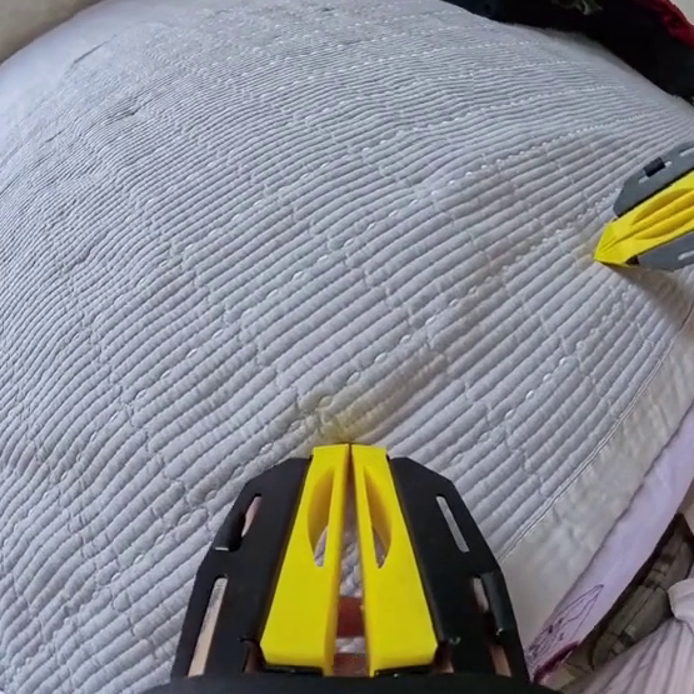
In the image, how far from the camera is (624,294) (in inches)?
9.31

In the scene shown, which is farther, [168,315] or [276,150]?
[276,150]

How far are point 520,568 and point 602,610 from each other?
96 millimetres

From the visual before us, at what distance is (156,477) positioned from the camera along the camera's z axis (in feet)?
0.565

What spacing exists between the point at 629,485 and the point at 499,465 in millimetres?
111

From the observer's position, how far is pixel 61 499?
0.548 feet

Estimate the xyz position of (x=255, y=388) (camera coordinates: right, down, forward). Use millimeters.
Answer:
(-51, 22, 194)

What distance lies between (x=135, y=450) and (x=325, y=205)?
0.673 ft

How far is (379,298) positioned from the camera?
0.218 metres

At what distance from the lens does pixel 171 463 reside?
175mm

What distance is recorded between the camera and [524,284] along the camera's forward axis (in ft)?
0.764

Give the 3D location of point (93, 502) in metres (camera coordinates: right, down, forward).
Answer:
(-0.156, 0.083, 0.167)

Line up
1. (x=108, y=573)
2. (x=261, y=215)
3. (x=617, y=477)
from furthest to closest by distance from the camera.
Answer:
(x=261, y=215)
(x=617, y=477)
(x=108, y=573)

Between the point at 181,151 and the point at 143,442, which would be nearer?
the point at 143,442

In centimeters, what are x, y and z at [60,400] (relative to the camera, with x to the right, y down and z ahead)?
(-19.6, 2.4, 19.4)

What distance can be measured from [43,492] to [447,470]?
0.852 feet

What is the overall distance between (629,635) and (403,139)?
675mm

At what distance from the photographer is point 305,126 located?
301mm

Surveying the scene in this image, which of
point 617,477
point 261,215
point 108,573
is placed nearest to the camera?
point 108,573

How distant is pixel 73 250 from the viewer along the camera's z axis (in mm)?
251

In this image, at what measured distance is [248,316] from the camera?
21.4 centimetres

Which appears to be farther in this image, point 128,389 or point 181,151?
point 181,151

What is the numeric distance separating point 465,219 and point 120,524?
30.1 cm
